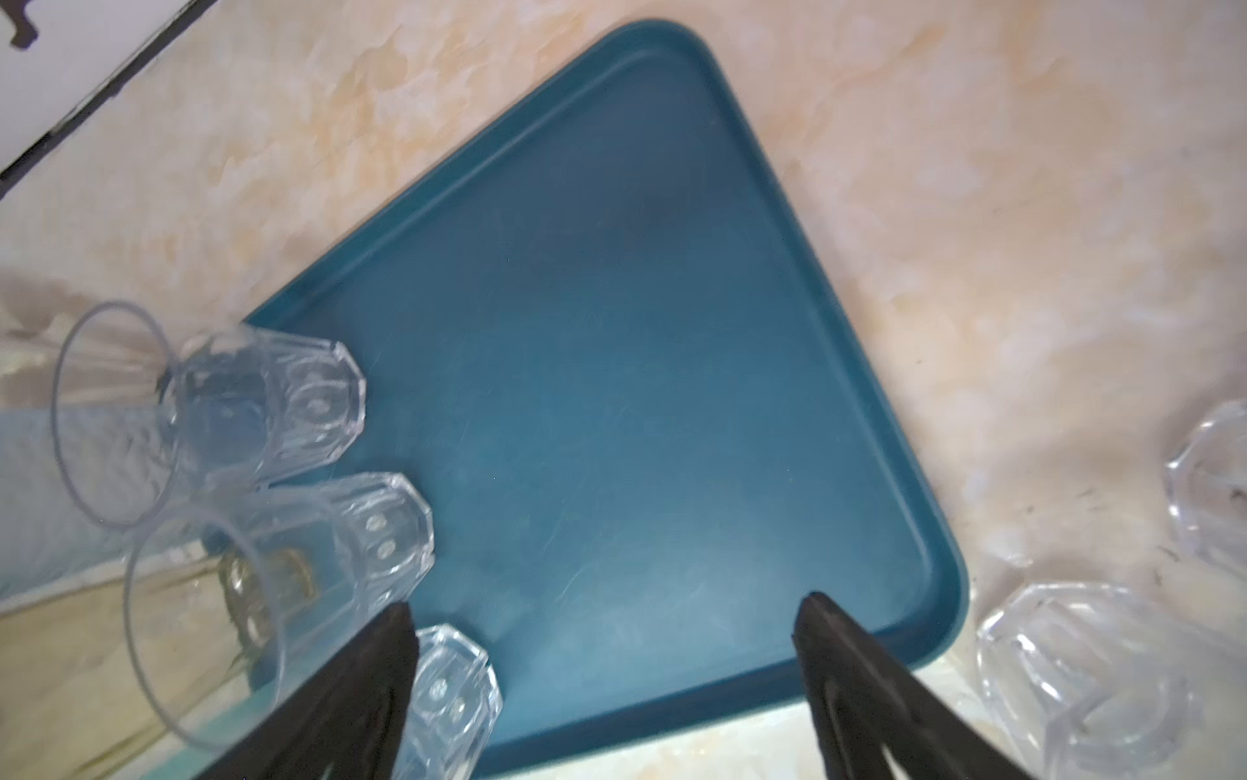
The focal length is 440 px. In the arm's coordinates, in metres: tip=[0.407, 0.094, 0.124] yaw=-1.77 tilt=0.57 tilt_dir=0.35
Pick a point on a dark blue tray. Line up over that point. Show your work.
Dark blue tray: at (630, 413)
Where the gripper would land: (686, 500)
Gap right in the picture ≈ -0.027 m
Gap up in the picture ≈ 0.036 m
Picture right, in the arm's axes = (cos(yaw), sin(yaw)) = (cos(-1.77), sin(-1.77)) = (-0.198, -0.980)
Picture up, in the arm's axes = (-sin(yaw), cos(yaw)) = (0.980, -0.198)
Move = gap right · picture right + gap up · picture up = -0.027 · (-0.198, -0.980) + 0.036 · (0.980, -0.198) = (0.041, 0.019) m
Target = tip + move = (0.407, 0.094) + (0.041, 0.019) = (0.448, 0.113) m
Distance to move = √(0.041² + 0.019²) = 0.045 m
Already lined up (within 0.02 m)? 0.045 ≥ 0.02, so no
